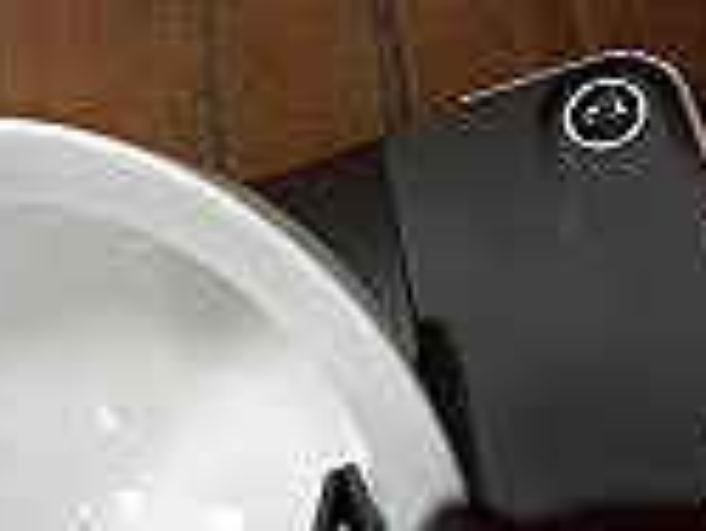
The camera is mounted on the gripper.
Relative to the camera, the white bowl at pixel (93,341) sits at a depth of 14.1 cm.
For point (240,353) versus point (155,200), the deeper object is point (240,353).
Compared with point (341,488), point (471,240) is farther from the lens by 31.9 cm.
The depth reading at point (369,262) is 48.7 cm.
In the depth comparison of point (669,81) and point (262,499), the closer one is point (262,499).
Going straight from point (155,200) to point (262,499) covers 8.7 cm.
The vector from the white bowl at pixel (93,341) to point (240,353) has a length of 4.4 cm.
